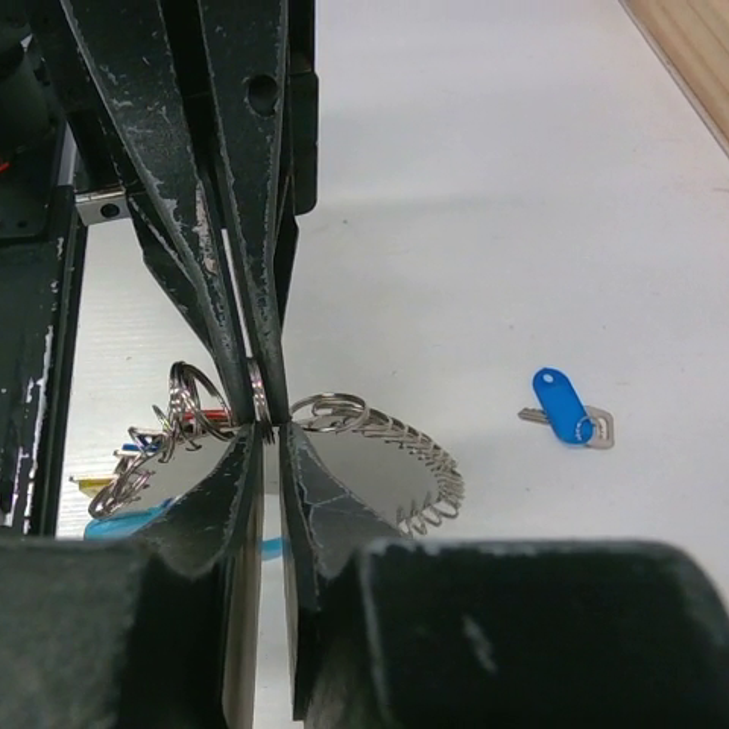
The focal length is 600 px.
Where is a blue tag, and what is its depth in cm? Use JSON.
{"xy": [558, 395], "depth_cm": 33.9}
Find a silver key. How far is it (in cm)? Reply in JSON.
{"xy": [602, 418], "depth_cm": 33.6}
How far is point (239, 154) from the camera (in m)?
0.137
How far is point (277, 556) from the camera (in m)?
0.302
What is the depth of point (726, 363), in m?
0.352
